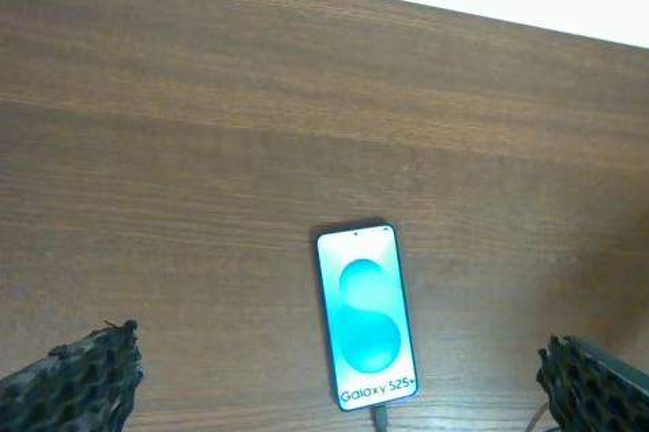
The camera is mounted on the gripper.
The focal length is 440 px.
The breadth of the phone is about three inches.
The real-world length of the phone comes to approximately six inches.
